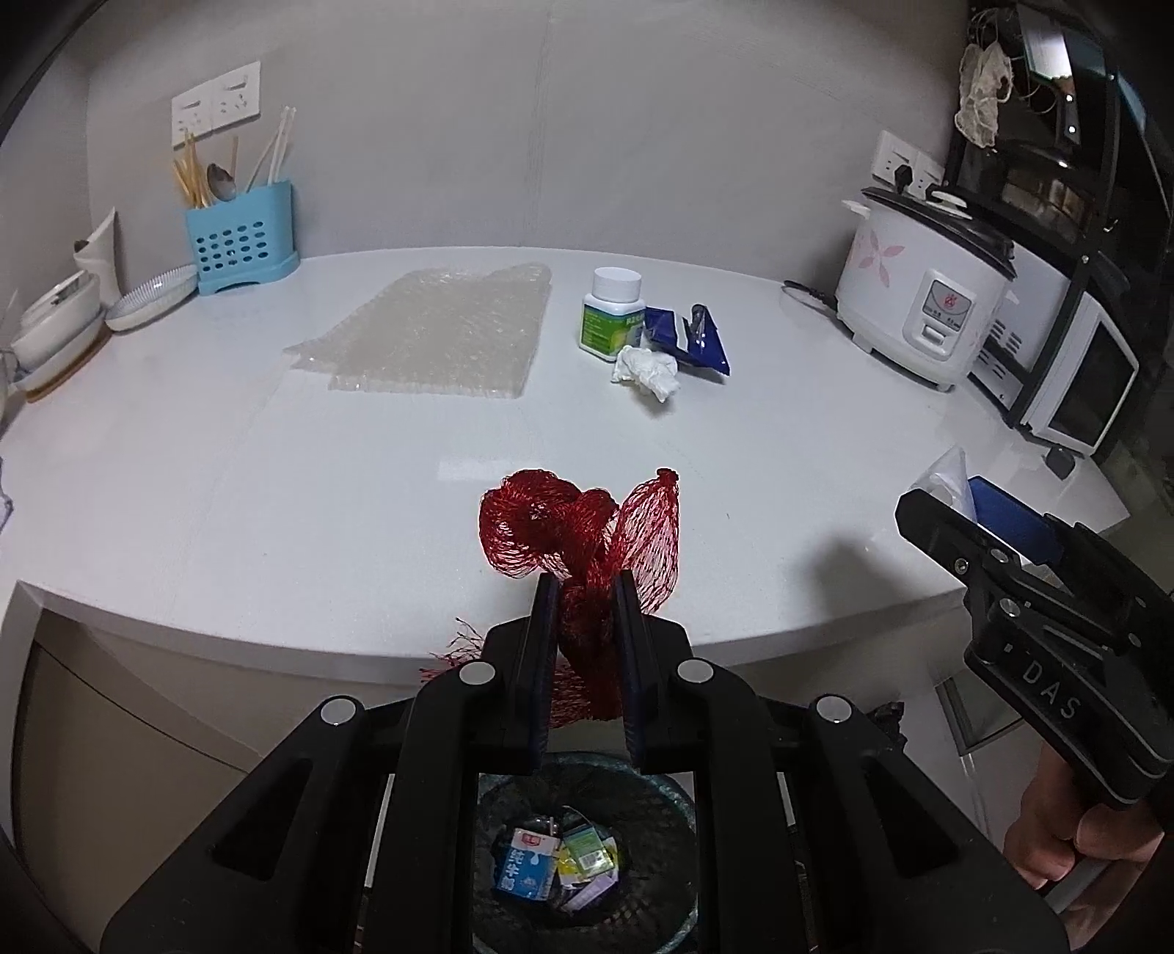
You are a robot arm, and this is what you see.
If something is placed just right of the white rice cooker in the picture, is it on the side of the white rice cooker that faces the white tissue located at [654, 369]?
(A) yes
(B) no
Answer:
(B) no
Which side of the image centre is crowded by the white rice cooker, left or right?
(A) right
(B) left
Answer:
(A) right
